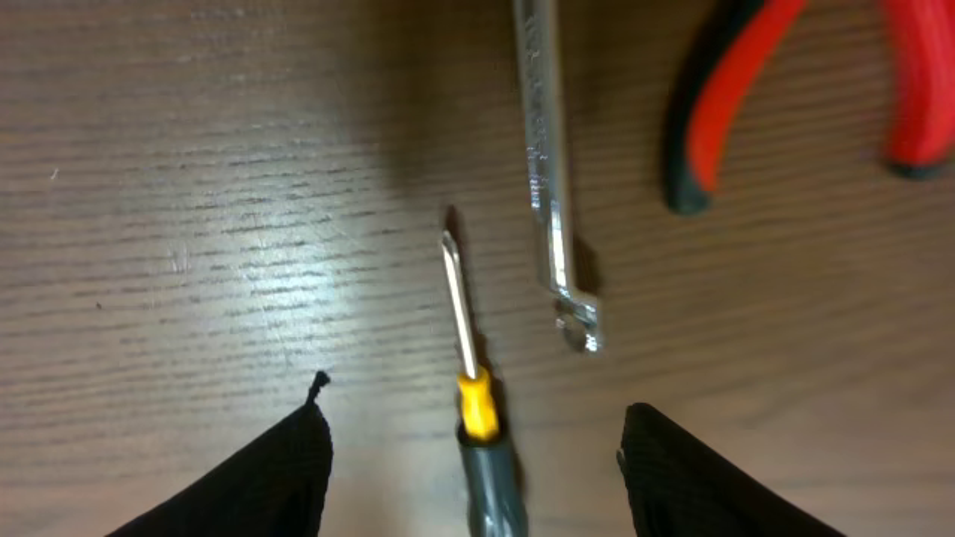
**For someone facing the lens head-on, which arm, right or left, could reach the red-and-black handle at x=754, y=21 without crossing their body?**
left

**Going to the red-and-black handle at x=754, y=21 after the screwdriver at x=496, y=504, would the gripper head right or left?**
right

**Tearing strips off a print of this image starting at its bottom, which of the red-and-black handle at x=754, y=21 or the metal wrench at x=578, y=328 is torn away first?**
the metal wrench

